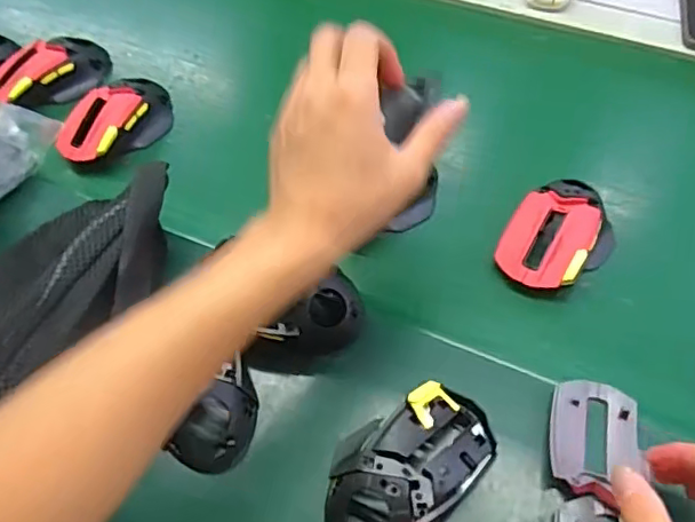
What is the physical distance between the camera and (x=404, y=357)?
0.469 metres

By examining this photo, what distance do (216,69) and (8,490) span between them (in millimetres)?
496

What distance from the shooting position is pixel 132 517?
15.68 inches

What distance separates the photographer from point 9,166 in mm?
524

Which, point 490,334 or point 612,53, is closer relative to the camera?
point 490,334

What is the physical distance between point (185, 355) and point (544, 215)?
0.303 m

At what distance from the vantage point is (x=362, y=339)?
1.550 ft

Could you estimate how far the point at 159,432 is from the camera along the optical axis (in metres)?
0.309

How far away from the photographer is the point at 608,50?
85.6 centimetres

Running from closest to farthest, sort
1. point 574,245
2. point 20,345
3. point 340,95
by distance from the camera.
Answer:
point 340,95 < point 20,345 < point 574,245

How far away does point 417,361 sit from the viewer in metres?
0.468

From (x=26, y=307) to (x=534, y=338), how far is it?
348mm

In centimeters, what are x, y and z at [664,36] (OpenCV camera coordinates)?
(31.6, -22.4, 65.2)

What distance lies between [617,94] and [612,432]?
0.584 metres

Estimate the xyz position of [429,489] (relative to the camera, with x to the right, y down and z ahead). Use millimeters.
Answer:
(48, 133, 378)

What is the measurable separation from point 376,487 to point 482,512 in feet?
0.239

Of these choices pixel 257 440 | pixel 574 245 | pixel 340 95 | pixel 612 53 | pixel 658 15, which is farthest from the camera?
pixel 612 53

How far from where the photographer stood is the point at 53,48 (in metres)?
0.612

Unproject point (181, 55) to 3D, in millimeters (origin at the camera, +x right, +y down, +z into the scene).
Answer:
(-167, -206, 645)

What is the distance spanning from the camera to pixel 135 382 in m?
0.284

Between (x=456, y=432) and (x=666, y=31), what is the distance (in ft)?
1.606

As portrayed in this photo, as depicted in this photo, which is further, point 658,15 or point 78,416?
point 658,15

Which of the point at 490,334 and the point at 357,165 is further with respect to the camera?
the point at 490,334
